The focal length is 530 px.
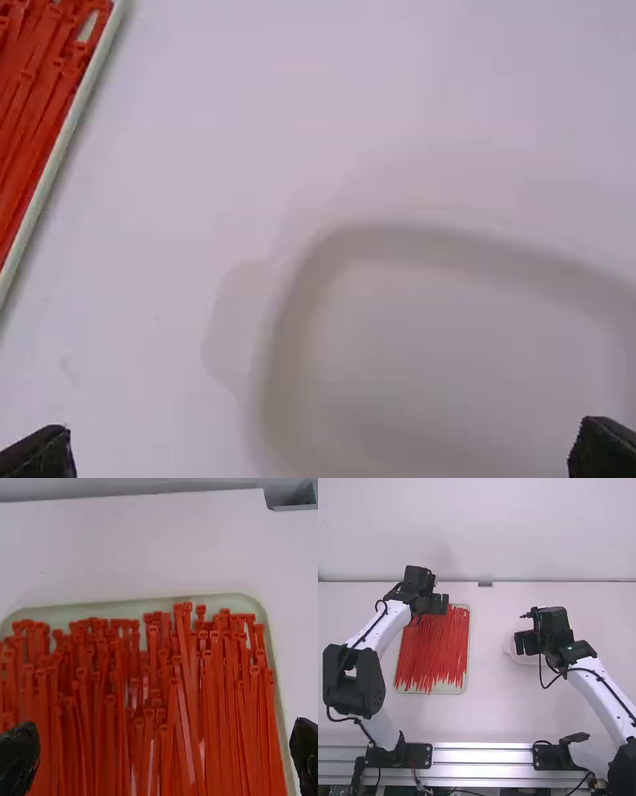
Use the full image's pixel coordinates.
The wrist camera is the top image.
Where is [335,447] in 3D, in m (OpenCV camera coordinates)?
(0.009, 0.104, 0.257)

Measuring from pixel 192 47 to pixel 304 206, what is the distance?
0.429 feet

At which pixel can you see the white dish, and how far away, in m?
(468,362), 0.263 m

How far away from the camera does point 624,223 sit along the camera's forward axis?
0.912 feet

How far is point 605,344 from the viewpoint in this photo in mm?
257

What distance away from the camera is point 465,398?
10.15 inches

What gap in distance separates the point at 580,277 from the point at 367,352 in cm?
11.8

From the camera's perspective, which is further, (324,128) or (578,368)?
(324,128)

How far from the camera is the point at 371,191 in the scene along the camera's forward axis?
0.296m

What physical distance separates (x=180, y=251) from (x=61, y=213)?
7.7 cm

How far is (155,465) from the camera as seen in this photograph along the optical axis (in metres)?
0.262

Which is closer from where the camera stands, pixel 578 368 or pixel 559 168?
pixel 578 368

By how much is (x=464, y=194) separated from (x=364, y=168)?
5.8 cm

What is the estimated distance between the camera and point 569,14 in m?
0.319

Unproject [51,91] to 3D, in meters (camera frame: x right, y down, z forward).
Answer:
(-0.163, -0.090, 0.322)

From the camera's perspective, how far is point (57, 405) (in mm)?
276

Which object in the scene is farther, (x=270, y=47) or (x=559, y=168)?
(x=270, y=47)

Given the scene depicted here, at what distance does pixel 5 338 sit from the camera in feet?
0.948
